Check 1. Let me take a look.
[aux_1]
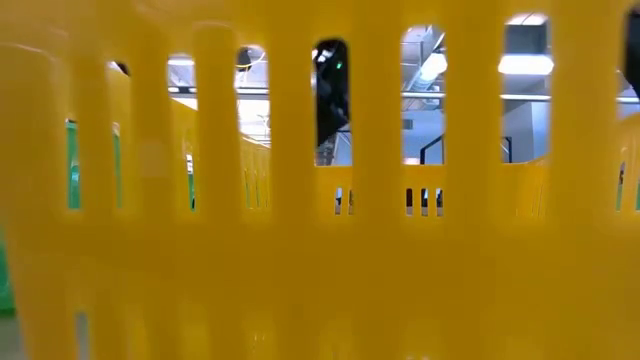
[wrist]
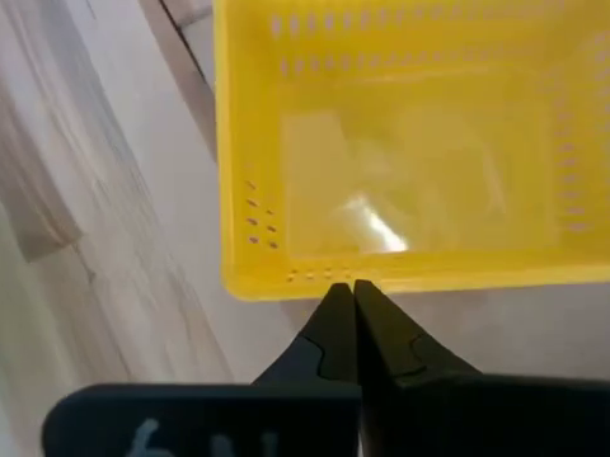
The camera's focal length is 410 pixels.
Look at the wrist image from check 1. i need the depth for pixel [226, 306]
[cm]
23.8 cm
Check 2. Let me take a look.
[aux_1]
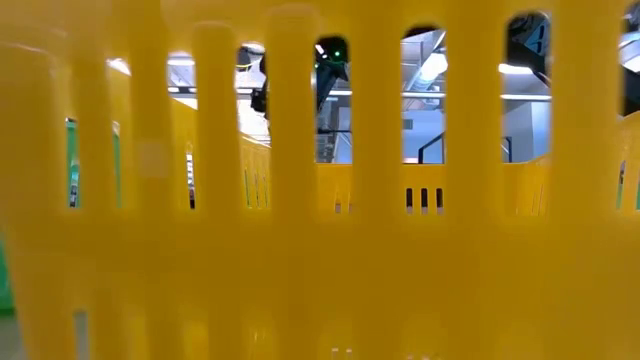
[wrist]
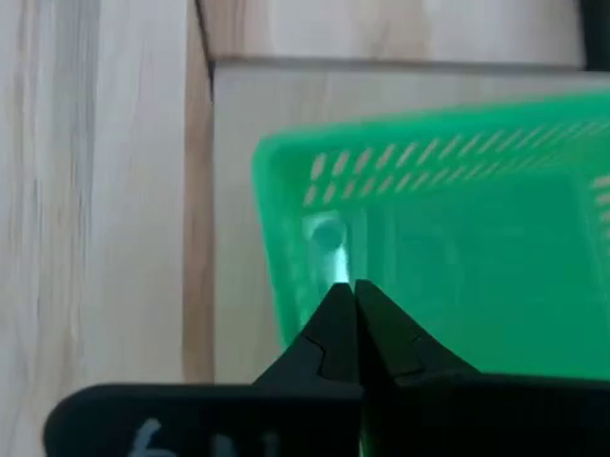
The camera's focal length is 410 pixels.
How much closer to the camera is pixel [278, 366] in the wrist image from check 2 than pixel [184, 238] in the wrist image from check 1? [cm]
18.2 cm
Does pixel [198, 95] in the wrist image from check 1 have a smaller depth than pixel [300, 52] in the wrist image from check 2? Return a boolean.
false
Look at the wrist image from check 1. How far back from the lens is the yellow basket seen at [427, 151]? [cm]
22.9 cm
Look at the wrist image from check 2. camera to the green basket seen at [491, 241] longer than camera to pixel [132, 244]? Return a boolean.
false
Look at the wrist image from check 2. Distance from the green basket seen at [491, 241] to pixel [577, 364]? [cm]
6.1 cm
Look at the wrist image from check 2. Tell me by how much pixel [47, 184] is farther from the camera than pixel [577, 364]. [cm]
3.2 cm
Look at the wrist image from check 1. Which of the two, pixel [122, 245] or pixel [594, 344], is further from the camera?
pixel [122, 245]
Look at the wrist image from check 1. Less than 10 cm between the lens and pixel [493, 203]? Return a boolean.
false
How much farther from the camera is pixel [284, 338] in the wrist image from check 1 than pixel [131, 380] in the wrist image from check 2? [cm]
4.4 cm
